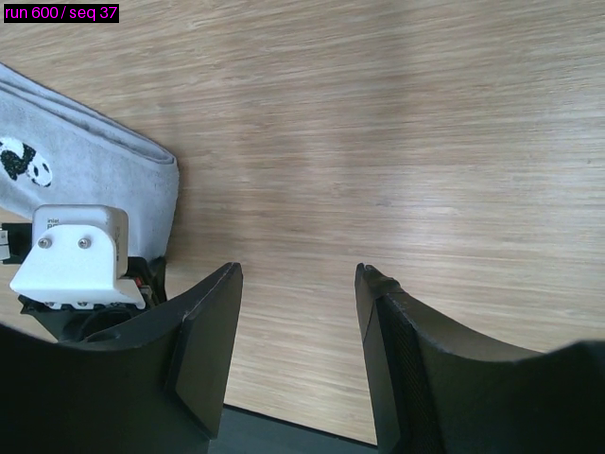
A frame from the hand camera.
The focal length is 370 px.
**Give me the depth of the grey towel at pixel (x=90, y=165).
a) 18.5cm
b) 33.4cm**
b)

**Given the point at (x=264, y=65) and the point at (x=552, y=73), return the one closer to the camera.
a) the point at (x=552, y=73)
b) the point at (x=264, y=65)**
a)

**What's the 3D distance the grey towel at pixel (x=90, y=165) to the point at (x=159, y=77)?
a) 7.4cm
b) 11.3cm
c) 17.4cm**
b)

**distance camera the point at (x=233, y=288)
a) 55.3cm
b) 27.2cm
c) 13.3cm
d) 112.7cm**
c)

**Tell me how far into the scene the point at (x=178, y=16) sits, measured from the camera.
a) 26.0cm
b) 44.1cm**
a)

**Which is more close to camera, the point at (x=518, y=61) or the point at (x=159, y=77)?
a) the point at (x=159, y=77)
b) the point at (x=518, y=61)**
b)

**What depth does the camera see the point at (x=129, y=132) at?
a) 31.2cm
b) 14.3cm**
a)

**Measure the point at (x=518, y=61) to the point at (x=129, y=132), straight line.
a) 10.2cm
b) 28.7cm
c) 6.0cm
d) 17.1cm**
b)

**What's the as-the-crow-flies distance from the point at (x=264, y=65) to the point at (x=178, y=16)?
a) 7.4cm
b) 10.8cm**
a)

